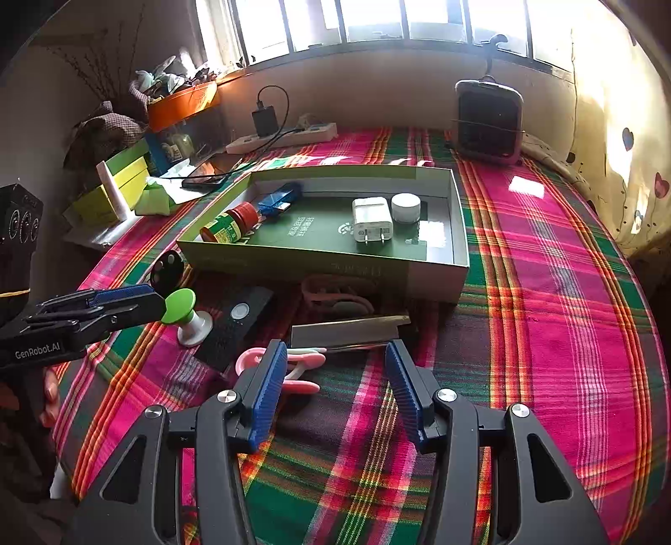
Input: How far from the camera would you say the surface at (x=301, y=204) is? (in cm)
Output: approximately 28 cm
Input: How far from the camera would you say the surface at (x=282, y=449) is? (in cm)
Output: approximately 11 cm
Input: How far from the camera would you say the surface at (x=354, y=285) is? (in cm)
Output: approximately 17 cm
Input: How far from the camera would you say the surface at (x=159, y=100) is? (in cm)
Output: approximately 41 cm
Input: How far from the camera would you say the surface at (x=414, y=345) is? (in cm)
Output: approximately 15 cm
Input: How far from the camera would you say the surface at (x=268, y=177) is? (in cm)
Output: approximately 30 cm
